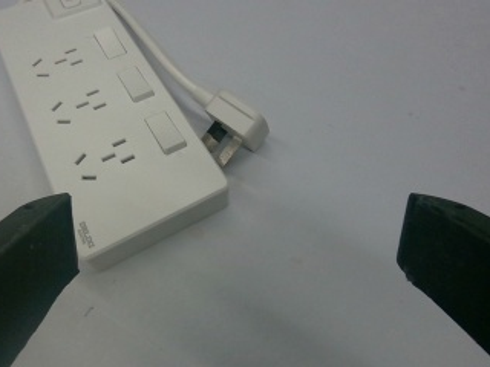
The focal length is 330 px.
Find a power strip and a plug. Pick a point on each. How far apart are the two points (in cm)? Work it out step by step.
Power strip: at (124, 155), depth ≈ 18.9 cm
Plug: at (239, 123), depth ≈ 19.0 cm
Gap across the image ≈ 6.8 cm
Depth gap = 19.0 - 18.9 = 0.1 cm
Total distance = √(gap across the image² + depth gap²) = √(6.8² + 0.1²) = 6.8 cm
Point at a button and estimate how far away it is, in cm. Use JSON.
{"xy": [161, 126], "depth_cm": 19.7}
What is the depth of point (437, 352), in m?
0.165
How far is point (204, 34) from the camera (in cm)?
27.5
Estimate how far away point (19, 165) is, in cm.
21.5
